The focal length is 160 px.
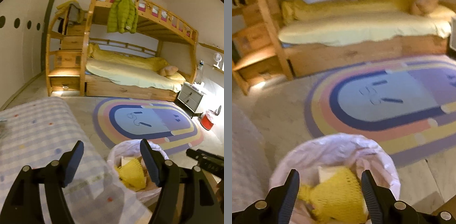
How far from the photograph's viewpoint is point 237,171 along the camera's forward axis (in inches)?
9.71

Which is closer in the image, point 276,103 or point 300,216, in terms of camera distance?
point 300,216

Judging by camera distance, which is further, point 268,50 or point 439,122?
point 268,50

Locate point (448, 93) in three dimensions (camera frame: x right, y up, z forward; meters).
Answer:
(0.684, 0.145, 0.888)

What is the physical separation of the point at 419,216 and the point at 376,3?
7.837 feet

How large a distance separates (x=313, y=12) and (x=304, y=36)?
3.210 feet

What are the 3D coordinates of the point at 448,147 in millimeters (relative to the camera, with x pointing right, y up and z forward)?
(480, -141, 612)

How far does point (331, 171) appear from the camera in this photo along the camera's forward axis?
1.435 feet

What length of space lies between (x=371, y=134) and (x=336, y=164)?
0.327 m

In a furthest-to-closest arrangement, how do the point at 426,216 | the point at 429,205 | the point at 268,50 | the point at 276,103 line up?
the point at 268,50 > the point at 276,103 > the point at 429,205 > the point at 426,216

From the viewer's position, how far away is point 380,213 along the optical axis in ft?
0.228

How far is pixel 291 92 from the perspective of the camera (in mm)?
1117

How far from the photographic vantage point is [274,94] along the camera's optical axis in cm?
115.5

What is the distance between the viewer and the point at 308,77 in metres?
1.248

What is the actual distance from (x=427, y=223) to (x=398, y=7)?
240.2 centimetres

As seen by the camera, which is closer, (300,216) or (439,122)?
(300,216)

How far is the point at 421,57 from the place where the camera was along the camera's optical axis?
1286 mm

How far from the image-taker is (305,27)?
1.120m

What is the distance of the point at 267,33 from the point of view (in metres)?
1.270

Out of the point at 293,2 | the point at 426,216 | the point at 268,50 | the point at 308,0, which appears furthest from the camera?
the point at 308,0

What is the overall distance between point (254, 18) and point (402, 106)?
1.762m

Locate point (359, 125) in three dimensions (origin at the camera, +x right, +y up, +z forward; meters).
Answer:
(0.076, -0.065, 0.784)

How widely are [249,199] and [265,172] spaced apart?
0.201m
